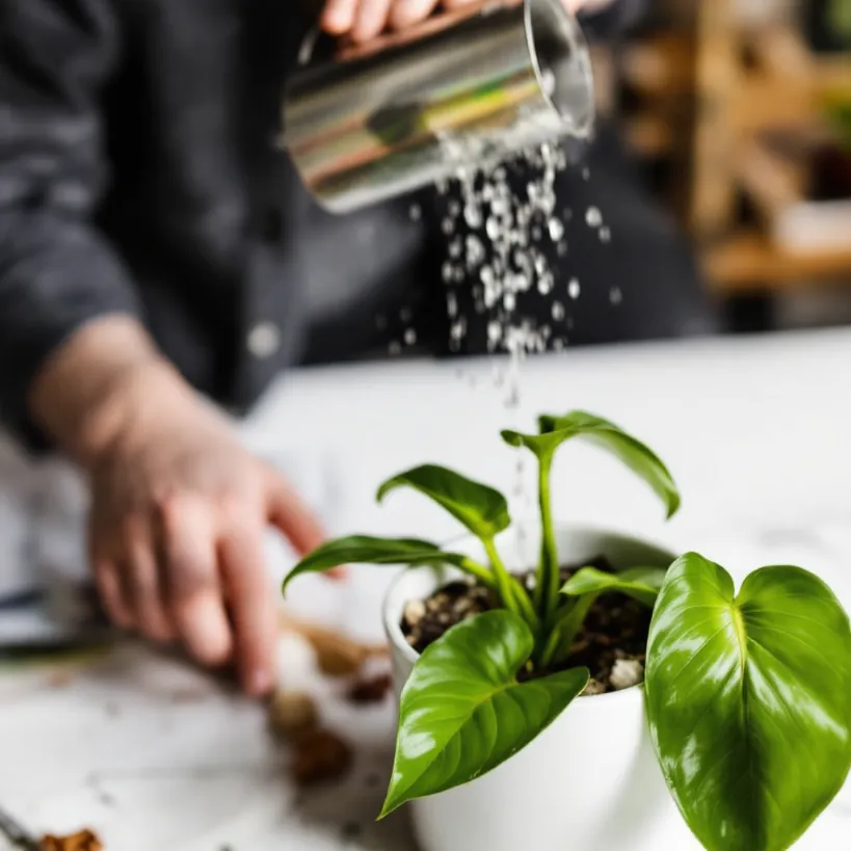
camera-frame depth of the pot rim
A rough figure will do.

74 cm.

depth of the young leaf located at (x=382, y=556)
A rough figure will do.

68 cm.

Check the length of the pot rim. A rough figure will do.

12 cm.

